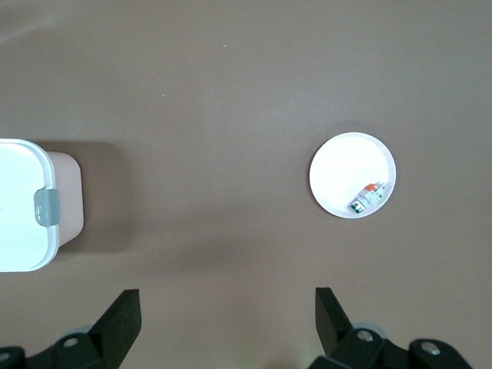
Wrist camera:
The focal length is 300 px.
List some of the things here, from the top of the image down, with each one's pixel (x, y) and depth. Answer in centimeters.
1. white round plate: [344, 164]; 64.8 cm
2. white plastic container: [41, 206]; 51.6 cm

